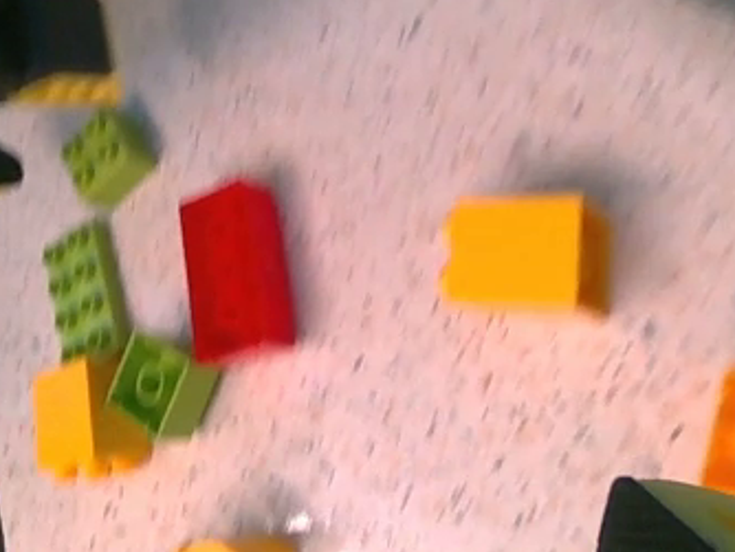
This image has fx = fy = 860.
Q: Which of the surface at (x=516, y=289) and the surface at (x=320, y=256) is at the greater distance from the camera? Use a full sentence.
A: When the surface at (x=516, y=289) and the surface at (x=320, y=256) are compared by camera distance, the farther is the surface at (x=320, y=256).
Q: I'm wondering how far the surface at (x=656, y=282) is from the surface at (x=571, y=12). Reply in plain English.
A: Straight-line distance, the surface at (x=571, y=12) to the surface at (x=656, y=282): 9.4 centimeters.
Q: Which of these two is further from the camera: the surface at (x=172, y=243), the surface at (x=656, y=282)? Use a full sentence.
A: Comparing how far the surface at (x=172, y=243) and the surface at (x=656, y=282) are from the camera, the farther is the surface at (x=172, y=243).
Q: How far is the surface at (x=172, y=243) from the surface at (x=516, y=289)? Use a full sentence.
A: distance from the surface at (x=172, y=243) to the surface at (x=516, y=289) is roughly 16.5 centimeters
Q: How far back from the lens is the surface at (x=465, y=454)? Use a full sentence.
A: The distance between the lens and the surface at (x=465, y=454) is 28.1 centimeters.
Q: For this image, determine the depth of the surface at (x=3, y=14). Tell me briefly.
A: The surface at (x=3, y=14) is at a depth of 26.6 centimeters.
